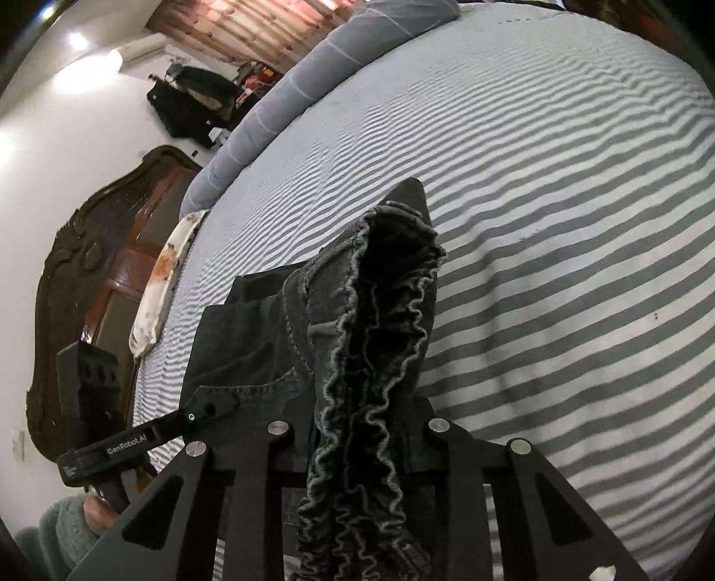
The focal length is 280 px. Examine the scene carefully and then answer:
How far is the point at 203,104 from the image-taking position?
62.53 inches

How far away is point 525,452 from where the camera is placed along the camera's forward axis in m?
0.064

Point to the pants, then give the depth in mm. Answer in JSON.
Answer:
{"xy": [380, 291], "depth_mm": 95}

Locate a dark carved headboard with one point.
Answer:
(90, 277)

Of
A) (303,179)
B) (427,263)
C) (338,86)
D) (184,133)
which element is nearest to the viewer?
(427,263)

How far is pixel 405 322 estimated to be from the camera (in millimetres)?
90

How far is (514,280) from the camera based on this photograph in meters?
0.149

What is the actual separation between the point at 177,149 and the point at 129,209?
2.376ft

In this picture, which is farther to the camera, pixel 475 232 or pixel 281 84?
pixel 281 84

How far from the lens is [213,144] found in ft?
6.018

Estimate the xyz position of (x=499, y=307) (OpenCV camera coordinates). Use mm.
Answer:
(88, 2, 151)

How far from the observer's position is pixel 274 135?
830 millimetres

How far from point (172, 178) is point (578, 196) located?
82.66 inches

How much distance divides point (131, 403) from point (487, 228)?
1411mm

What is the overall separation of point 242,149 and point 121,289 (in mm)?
955

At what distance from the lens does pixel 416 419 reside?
0.086 meters

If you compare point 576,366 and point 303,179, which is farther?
point 303,179

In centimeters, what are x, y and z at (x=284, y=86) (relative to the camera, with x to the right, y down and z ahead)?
(-24.6, -76.1, 71.1)

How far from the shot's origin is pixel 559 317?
0.122m
